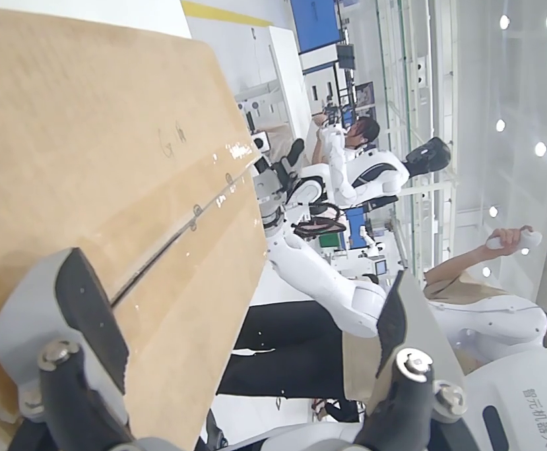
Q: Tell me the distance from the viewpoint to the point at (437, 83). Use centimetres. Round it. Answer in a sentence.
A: Looking through the camera, the point at (437, 83) is about 591 cm away.
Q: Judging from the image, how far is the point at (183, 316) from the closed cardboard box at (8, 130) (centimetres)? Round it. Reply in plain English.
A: Straight-line distance, the point at (183, 316) to the closed cardboard box at (8, 130): 12 cm.
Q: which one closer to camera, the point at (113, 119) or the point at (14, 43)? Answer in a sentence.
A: The nearer to the camera, of the point at (113, 119) and the point at (14, 43), is the point at (14, 43).
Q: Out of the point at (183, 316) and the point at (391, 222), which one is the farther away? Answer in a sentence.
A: Checking the point at (183, 316) against the point at (391, 222), the farther from the camera turns out to be the point at (391, 222).
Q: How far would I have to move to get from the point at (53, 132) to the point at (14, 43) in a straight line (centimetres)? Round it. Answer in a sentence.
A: The estimated distance from the point at (14, 43) to the point at (53, 132) is 3 cm.
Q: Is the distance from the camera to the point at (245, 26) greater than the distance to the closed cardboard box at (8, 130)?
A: Yes.
